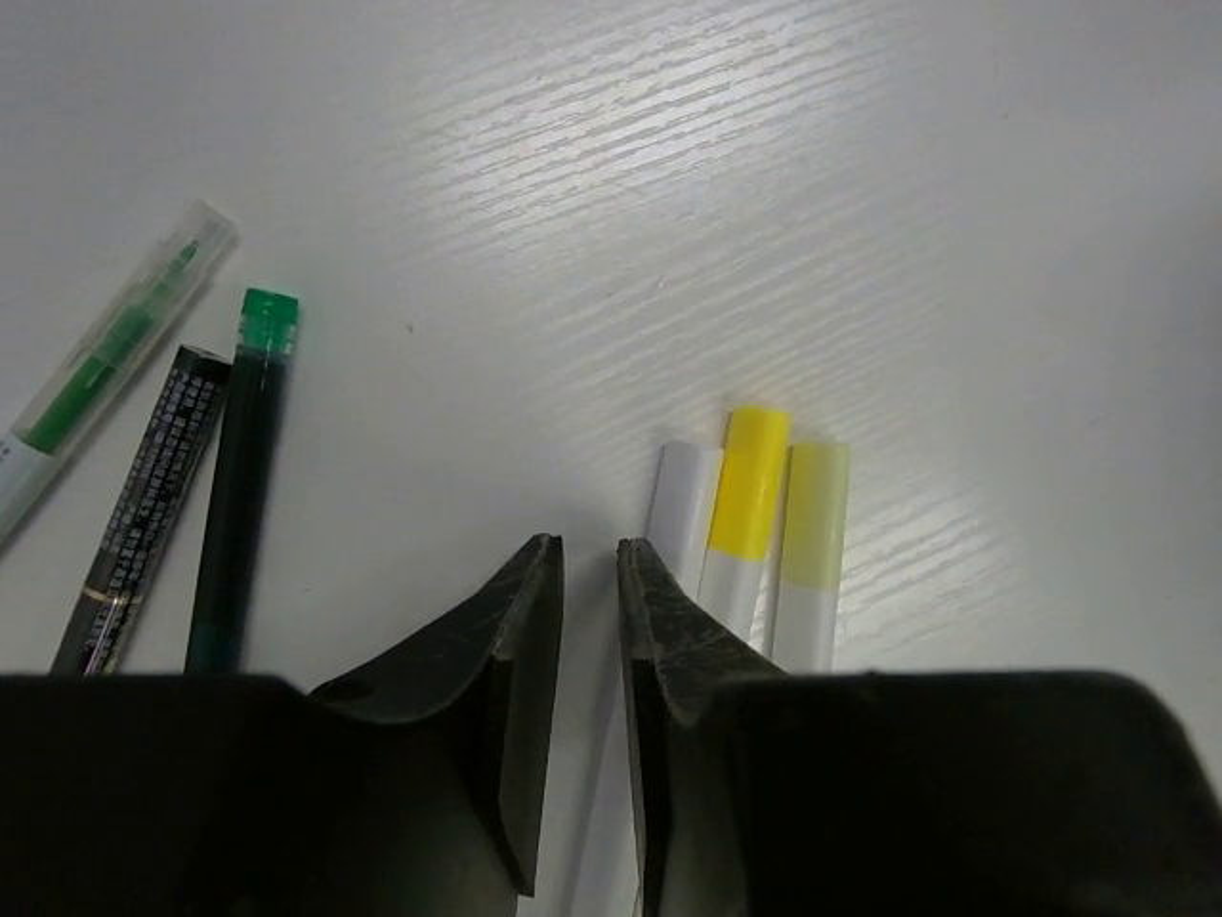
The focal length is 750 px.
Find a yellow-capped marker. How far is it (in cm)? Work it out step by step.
Position in the image: (753, 467)
Edge pixels: (714, 516), (772, 526)
Span in pixels = √((772 − 714)² + (526 − 516)²) = 59 px
Real span ≈ 1.2 cm
Depth = focal length × real span ÷ span in pixels = 750 × 1.2 ÷ 59 = 15.3 cm
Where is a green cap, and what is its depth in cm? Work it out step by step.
Position in the image: (270, 314)
Edge pixels: (262, 350), (274, 292)
Span in pixels = √((274 − 262)² + (350 − 292)²) = 59 px
Real span ≈ 1.1 cm
Depth = focal length × real span ÷ span in pixels = 750 × 1.1 ÷ 59 = 14.0 cm
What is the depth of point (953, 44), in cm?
15.5
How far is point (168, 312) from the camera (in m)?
0.136
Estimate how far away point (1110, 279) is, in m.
0.165
